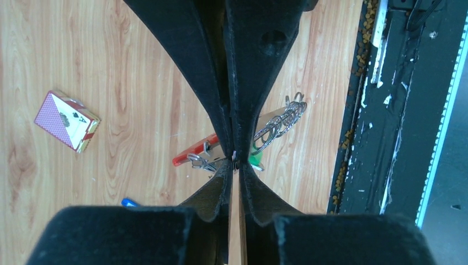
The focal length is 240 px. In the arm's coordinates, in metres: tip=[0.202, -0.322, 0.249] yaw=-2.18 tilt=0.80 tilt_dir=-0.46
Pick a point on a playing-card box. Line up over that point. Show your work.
Playing-card box: pixel (65, 118)
Spot straight below the gripper: (257, 130)
Error right in the image ≈ -0.316 m
Error up in the image ≈ 0.012 m
Image right, in the arm's axes = (cos(yaw), sin(yaw)) = (cos(-2.18), sin(-2.18)) = (-0.572, -0.820)
Image up, in the arm's axes = (-sin(yaw), cos(yaw)) = (0.820, -0.572)
Move = error right × image right + error up × image up = -0.316 × (-0.572, -0.820) + 0.012 × (0.820, -0.572) = (0.191, 0.252) m
Target = tip + move = (0.202, -0.322) + (0.191, 0.252) = (0.393, -0.070) m
Distance to move = √(0.191² + 0.252²) = 0.316 m
Lined up to begin with (within 0.02 m)? 0.316 ≥ 0.02, so no
